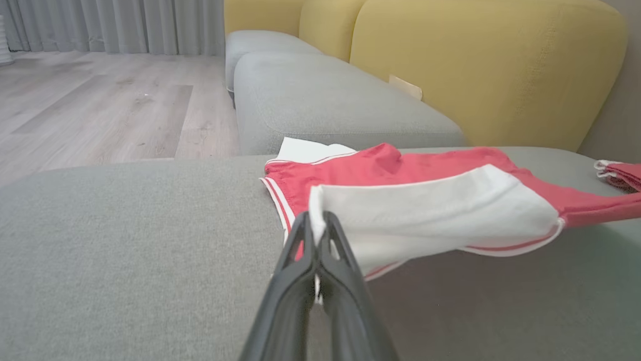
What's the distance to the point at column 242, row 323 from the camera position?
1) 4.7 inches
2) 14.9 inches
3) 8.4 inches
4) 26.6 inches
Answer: 3
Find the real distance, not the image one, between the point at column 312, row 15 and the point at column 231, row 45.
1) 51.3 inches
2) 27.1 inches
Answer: 2
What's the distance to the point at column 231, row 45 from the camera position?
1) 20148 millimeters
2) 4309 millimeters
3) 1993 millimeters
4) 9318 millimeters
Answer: 3
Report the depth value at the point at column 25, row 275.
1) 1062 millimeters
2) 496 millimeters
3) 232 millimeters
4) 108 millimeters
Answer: 3
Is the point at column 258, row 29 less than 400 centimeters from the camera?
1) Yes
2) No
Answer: 1
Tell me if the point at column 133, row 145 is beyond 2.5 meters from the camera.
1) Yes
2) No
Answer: 2
